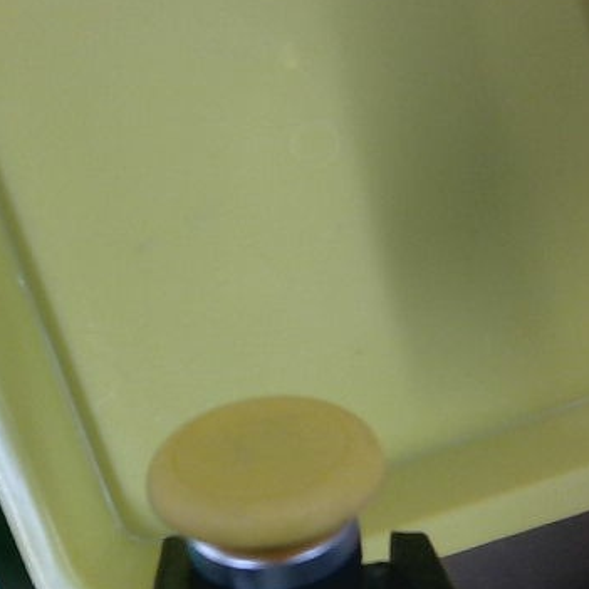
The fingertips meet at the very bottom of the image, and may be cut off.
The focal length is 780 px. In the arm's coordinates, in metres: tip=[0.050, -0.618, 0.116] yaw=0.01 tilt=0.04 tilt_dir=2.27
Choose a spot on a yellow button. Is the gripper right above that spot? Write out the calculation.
Yellow button: pixel (264, 475)
Going straight down, the gripper lands at: (294, 581)
Error right in the picture: about -0.006 m
Error up in the picture: about 0.029 m
Picture right, in the arm's axes = (cos(yaw), sin(yaw)) = (cos(0.01), sin(0.01)) = (1.000, 0.010)
Picture up, in the arm's axes = (-sin(yaw), cos(yaw)) = (-0.010, 1.000)
Move = error right * picture right + error up * picture up = -0.006 * (1.000, 0.010) + 0.029 * (-0.010, 1.000) = (-0.006, 0.029) m
New position = tip + move = (0.050, -0.618) + (-0.006, 0.029) = (0.044, -0.589) m
Distance to move = sqrt((-0.006)^2 + 0.029^2) = 0.030 m
Lined up (within 0.02 m)? 0.030 >= 0.02, so no
